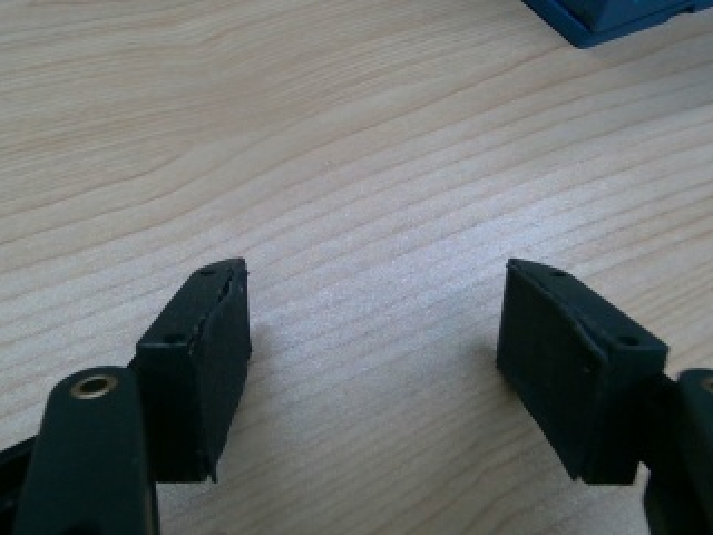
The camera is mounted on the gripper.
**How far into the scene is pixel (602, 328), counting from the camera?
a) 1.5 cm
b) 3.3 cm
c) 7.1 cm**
c

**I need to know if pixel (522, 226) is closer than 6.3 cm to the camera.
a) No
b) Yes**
a

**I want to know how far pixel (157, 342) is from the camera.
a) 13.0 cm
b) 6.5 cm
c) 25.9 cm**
b

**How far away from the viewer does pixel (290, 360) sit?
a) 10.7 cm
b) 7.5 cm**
a

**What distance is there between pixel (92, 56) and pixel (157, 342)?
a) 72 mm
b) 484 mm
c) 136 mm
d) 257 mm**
c

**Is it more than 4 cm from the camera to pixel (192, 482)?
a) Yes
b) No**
a

